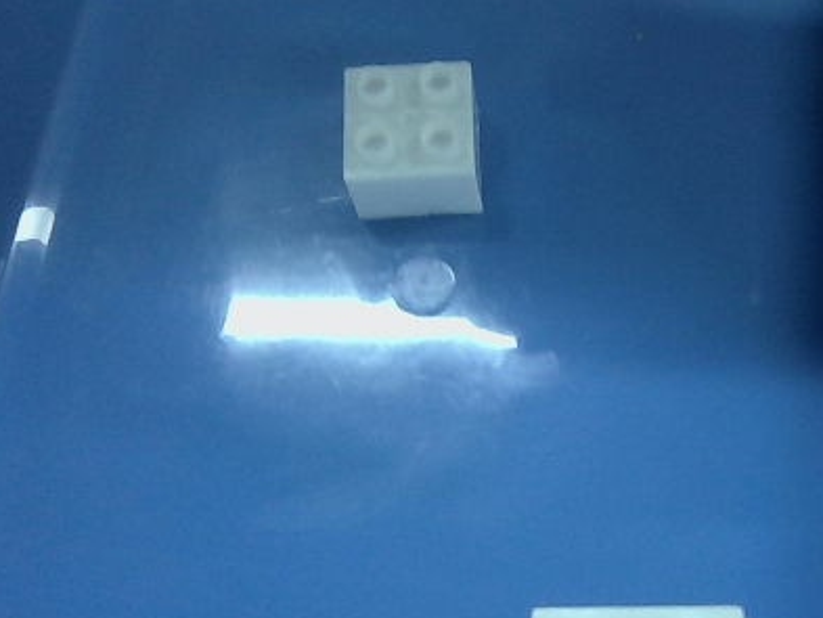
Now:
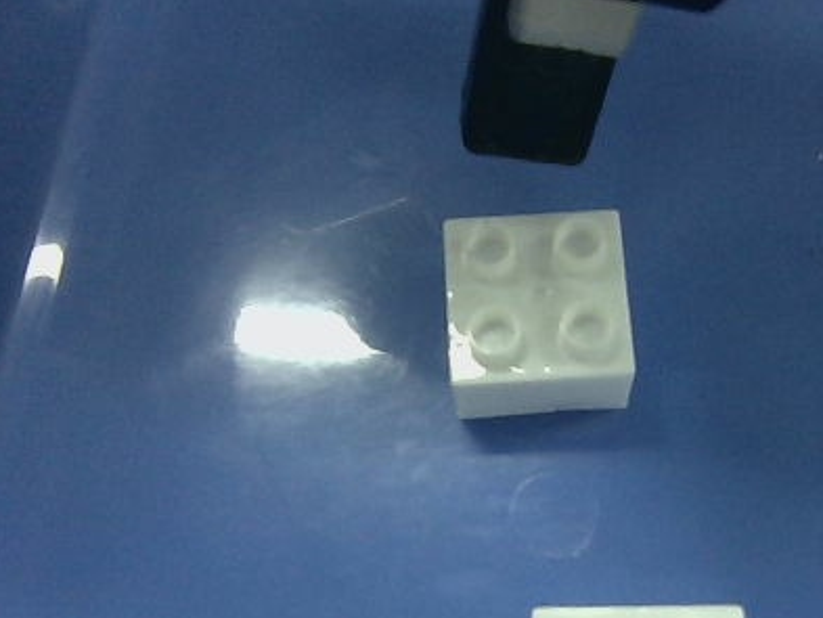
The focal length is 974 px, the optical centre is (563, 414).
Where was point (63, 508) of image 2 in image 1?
[72, 280]
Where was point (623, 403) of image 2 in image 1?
[478, 208]
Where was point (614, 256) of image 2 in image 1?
[464, 92]
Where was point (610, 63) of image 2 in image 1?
moved
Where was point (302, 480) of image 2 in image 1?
[243, 262]
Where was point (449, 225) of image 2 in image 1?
[348, 72]
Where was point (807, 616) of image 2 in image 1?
[606, 357]
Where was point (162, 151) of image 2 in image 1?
[149, 33]
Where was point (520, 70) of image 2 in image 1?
moved
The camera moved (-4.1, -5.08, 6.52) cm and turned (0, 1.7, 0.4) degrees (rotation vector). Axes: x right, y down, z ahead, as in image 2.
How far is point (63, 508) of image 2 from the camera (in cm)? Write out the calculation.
Match in image 1: (72, 280)
Lens distortion: small
Corrected for the turn = (72, 280) rotated by (0, -1.7, -0.4) degrees = (34, 281)
Parallax in y = 281 - 508 = -227 px
Pixels from centre = 281 - 414 = -133 px
Depth = (focal length × move down - pixels from centre × move ahead) / parallax = (974 × (-5.08) - (-133) × 6.52) / (-227) = (-4947.92 - (-867.16)) / (-227) = -4080.76 / (-227) = 18.0 cm
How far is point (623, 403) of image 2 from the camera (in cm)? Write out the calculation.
Match in image 1: (478, 208)
Lens distortion: small
Corrected for the turn = (478, 208) rotated by (0, -1.7, -0.4) degrees = (447, 208)
Parallax in y = 208 - 403 = -195 px
Pixels from centre = 208 - 414 = -206 px
Depth = (focal length × move down - pixels from centre × move ahead) / parallax = (974 × (-5.08) - (-206) × 6.52) / (-195) = (-4947.92 - (-1343.12)) / (-195) = -3604.8 / (-195) = 18.5 cm
